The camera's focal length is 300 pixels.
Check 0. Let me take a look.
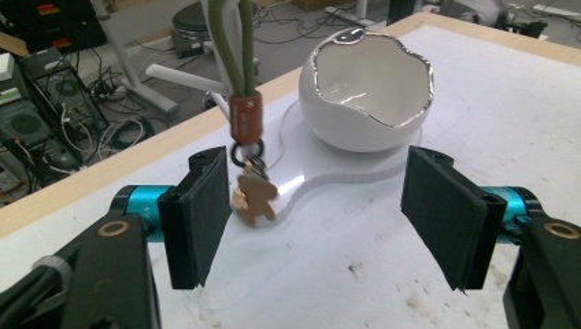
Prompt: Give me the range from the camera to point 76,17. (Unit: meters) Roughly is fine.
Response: 2.0 meters

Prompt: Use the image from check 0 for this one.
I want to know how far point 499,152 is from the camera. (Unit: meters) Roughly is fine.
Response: 0.3 meters

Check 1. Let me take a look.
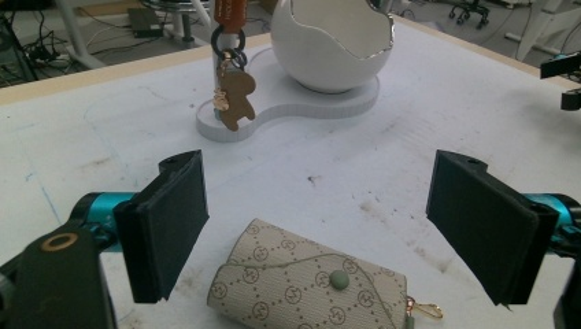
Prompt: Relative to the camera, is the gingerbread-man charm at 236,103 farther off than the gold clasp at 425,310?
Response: yes

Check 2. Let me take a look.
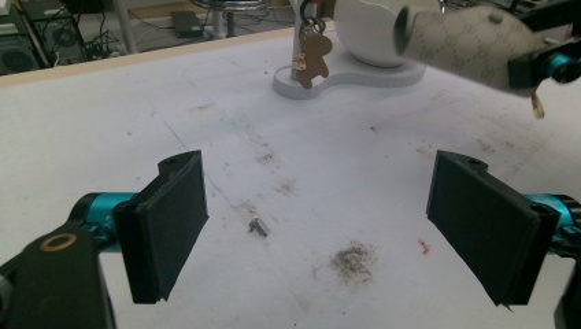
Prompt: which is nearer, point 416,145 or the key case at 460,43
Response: the key case at 460,43

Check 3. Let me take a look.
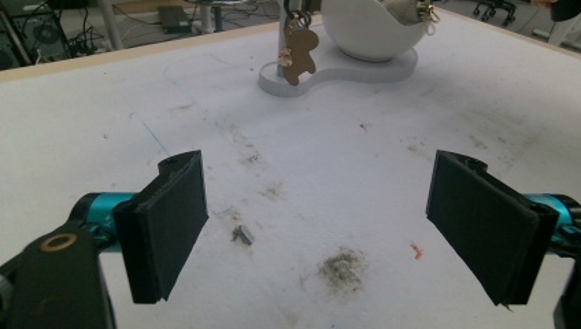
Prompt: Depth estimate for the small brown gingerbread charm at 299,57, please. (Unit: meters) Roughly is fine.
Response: 0.3 meters

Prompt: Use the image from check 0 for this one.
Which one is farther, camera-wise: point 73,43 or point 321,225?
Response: point 73,43

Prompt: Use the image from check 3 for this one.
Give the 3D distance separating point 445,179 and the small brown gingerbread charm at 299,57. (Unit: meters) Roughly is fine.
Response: 0.2 meters

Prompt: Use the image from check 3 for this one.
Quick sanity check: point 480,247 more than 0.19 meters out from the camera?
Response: no

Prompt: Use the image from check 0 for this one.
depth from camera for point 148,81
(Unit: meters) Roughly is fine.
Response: 1.8 meters

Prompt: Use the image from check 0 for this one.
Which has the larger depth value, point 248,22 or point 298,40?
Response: point 298,40

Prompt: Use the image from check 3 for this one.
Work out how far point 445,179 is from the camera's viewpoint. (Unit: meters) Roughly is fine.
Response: 0.1 meters

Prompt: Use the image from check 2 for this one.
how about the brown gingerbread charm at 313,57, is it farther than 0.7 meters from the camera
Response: no

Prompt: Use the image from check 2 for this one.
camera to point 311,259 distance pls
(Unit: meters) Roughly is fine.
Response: 0.2 meters

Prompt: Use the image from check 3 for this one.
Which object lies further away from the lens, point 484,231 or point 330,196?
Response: point 330,196

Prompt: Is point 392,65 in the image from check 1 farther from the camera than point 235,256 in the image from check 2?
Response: yes

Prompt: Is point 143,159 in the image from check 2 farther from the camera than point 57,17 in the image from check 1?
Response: no

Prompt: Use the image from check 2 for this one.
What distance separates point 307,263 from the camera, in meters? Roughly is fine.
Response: 0.2 meters

